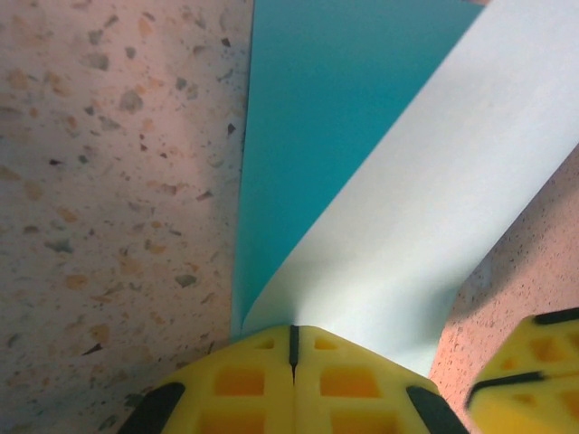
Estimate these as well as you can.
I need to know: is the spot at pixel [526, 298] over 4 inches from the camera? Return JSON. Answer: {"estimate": true}
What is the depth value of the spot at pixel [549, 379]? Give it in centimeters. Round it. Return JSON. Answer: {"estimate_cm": 11}
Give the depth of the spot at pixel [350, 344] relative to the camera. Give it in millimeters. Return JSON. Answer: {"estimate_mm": 78}
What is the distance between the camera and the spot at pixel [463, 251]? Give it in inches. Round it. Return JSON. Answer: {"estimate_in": 6}
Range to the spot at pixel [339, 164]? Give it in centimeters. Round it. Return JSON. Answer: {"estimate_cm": 9}
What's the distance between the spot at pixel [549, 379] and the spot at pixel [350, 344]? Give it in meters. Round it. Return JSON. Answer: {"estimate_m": 0.08}
